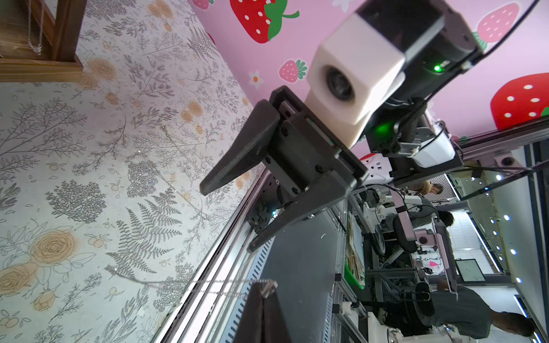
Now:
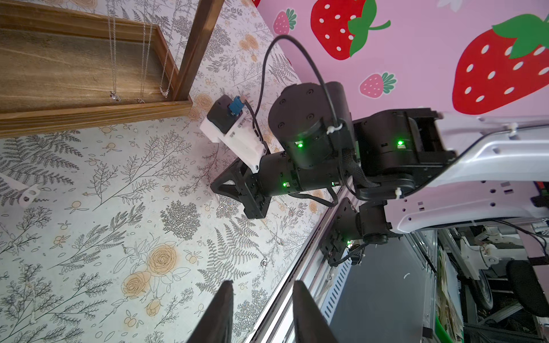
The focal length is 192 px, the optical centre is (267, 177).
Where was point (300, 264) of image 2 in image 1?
[228, 236]
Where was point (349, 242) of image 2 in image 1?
[274, 212]
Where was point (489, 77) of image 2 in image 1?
hidden
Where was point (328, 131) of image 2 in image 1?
moved
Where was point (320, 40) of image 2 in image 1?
[240, 20]
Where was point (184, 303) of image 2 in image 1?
[90, 289]
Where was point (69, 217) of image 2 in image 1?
out of view
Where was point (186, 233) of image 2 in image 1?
[87, 215]
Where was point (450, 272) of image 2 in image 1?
[356, 230]
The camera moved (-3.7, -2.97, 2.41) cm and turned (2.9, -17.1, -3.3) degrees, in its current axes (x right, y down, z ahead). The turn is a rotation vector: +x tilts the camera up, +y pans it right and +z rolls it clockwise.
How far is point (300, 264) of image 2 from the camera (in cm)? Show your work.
In image 1: (228, 236)
Lens distortion: small, but non-square pixels can throw off triangulation
Depth ~ 41.3 cm
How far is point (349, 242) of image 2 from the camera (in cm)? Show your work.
In image 1: (274, 212)
Lens distortion: small
Without the rotation = (274, 212) rotated by (-2.9, 17.1, 3.3) degrees = (332, 227)
Shift in x = 332 - 349 = -17 px
Pixels from centre = 332 - 267 = 65 px
Depth = (focal length * move right - pixels from centre * move ahead) / shift = (192 * (-3.7) - 65 * 2.41) / (-17) = (-710.4 - 156.65) / (-17) = -867.05 / (-17) = 51.0 cm
